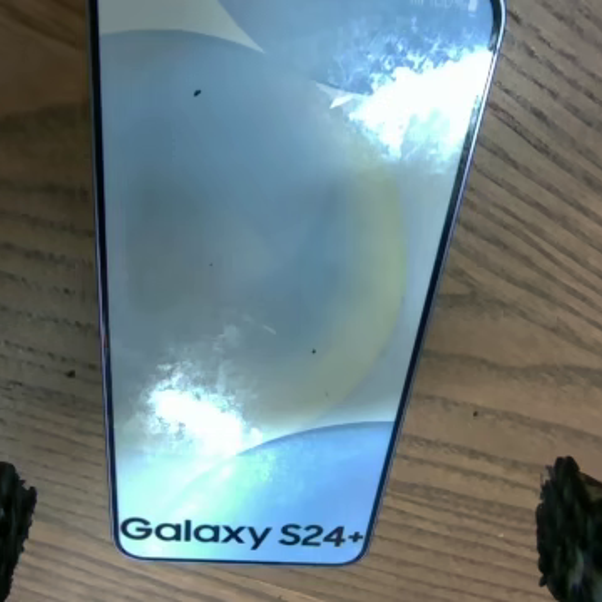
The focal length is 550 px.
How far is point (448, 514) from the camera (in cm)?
17.1
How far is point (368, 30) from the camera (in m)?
0.098
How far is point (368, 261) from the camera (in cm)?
11.9
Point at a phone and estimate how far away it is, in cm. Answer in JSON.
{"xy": [286, 109], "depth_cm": 10.4}
